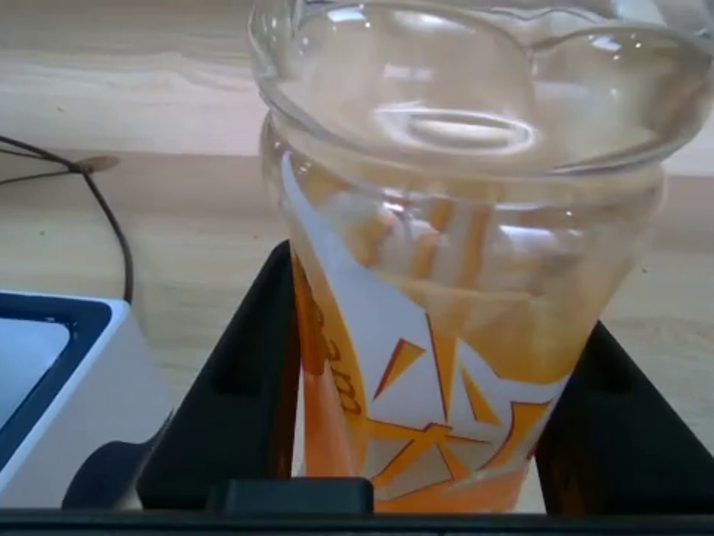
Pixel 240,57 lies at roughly 41.7 centimetres from the camera.
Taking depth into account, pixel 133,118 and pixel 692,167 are 49.9 centimetres apart.
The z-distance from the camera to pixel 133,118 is 47.7 centimetres.
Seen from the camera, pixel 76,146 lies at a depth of 51.5 centimetres.
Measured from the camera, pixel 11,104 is 50.3 centimetres away.
